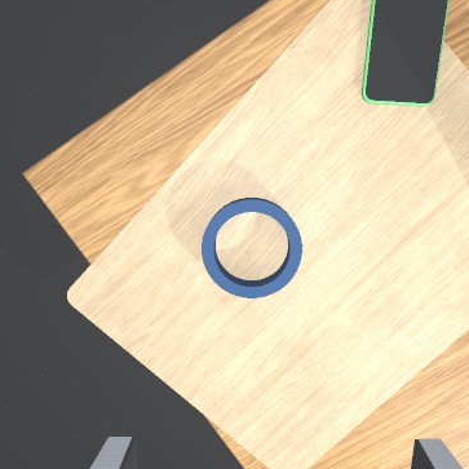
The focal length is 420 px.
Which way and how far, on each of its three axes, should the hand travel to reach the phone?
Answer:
Looks like 13.6 centimetres right, 21.1 centimetres up and 30.5 centimetres forward.
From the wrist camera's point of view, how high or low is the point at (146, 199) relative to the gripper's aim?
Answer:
A correction of 5.3 centimetres up.
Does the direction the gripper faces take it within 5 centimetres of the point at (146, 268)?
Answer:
No.
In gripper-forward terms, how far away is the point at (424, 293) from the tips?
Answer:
30.6 centimetres more.
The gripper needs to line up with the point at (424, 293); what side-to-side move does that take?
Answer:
It comes to 17.9 centimetres right.
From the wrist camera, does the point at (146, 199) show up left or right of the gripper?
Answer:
The answer is left.
